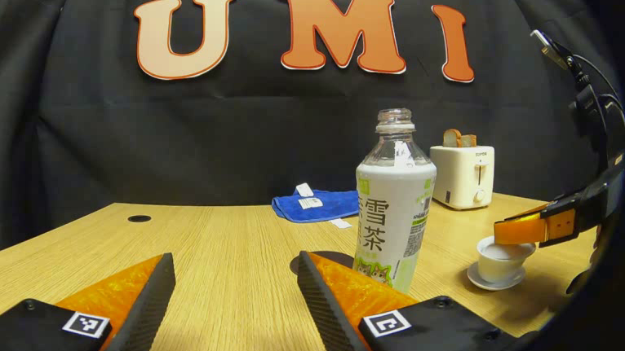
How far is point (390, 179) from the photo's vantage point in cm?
17.8

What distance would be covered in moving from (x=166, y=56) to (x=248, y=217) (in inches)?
23.28

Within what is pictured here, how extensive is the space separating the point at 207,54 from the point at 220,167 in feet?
1.27

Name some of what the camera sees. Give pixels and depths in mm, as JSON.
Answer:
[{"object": "plastic bottle", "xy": [394, 207], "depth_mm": 181}]

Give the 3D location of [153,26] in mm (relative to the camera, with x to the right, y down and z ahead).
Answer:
(-467, -536, 577)

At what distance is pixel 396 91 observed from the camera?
76.1 cm

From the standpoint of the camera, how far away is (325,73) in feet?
2.31

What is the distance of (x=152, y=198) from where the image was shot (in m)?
0.70

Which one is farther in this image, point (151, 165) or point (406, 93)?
point (406, 93)

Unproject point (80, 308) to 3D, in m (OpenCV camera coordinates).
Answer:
(-0.090, 0.073, 0.065)

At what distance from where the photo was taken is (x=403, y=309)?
93 millimetres

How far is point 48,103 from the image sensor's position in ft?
1.65

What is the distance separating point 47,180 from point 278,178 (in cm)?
81.4

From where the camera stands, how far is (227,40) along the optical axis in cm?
62.6

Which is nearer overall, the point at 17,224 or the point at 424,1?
the point at 17,224

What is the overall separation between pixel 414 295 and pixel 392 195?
195 mm

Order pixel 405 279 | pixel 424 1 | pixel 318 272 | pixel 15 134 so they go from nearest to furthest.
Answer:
pixel 318 272 → pixel 405 279 → pixel 15 134 → pixel 424 1

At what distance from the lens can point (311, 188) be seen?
808 mm
